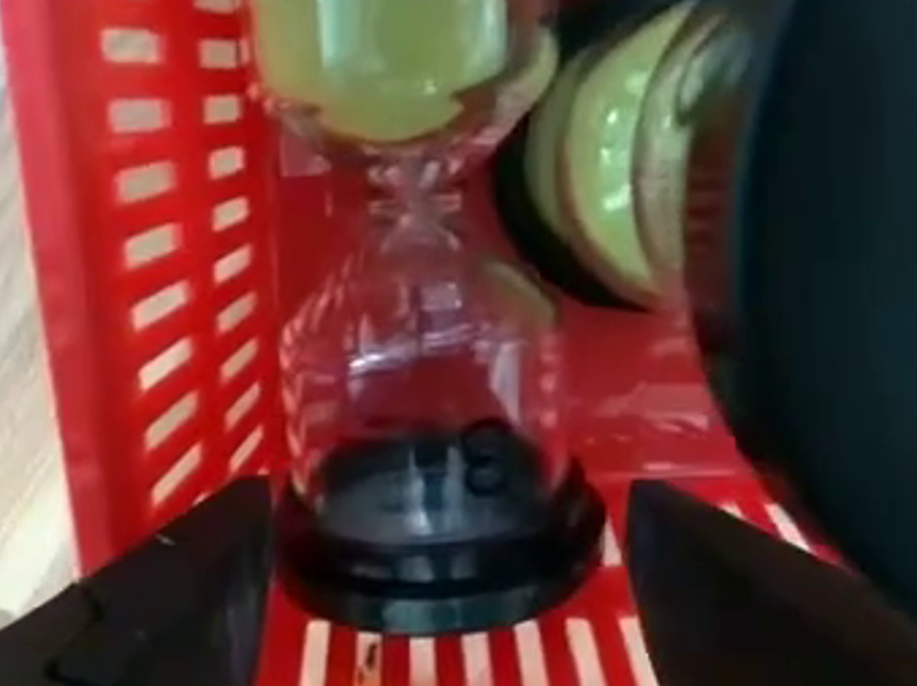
Q1. Vertical misalignment, gripper frame, to the red basket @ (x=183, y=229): how much and which way in mm? Count up as positive.
A1. +31

Q2. Where along the depth axis is the red basket, counting from the camera in mm?
A2. 116

Q3. Looking at the image, how far left or right of the fingertips is the red basket in mm? Count right as positive.
A3. -35

